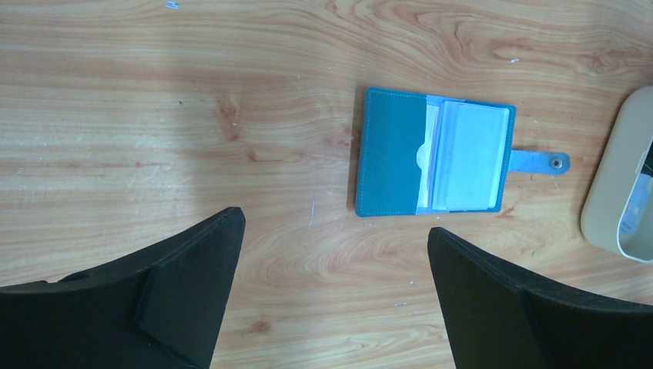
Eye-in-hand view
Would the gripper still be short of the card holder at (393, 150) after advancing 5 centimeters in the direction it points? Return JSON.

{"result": true}

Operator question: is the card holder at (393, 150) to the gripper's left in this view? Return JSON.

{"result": false}

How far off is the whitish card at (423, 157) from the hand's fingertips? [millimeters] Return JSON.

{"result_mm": 164}

